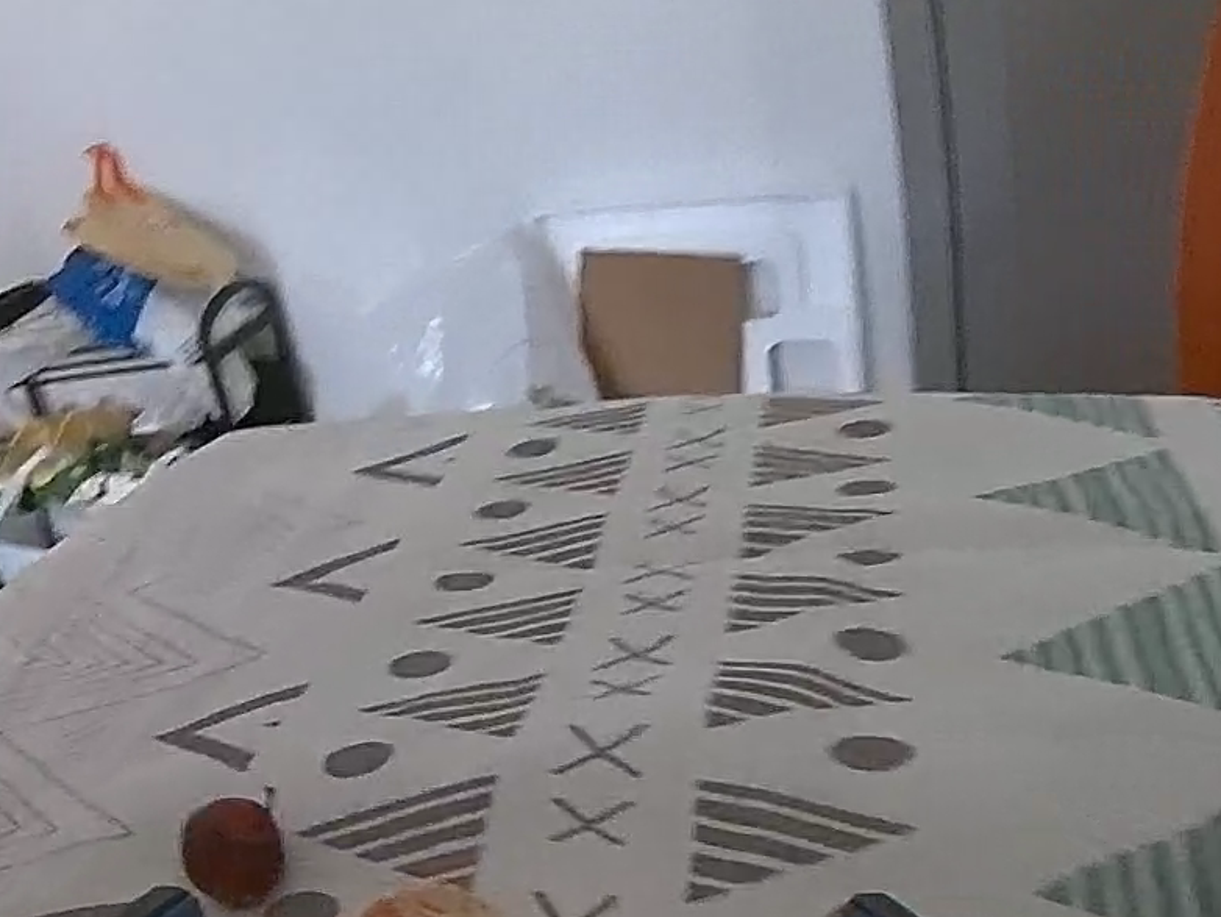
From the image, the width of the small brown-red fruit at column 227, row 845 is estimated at 2.4 cm.
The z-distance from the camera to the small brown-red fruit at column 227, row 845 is 26.0 cm.
